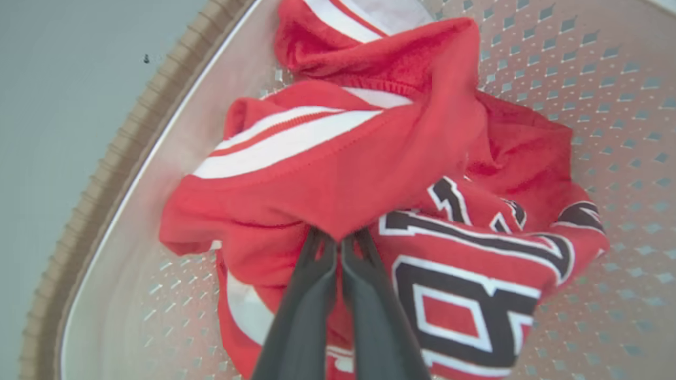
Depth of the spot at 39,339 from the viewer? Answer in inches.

~4.7 in

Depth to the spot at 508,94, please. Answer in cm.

~21.9 cm

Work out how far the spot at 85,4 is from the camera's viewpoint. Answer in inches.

~12.2 in

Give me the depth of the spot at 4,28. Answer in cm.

~31.7 cm

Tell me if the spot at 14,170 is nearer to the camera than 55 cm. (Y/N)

Y

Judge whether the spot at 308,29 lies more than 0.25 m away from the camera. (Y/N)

N

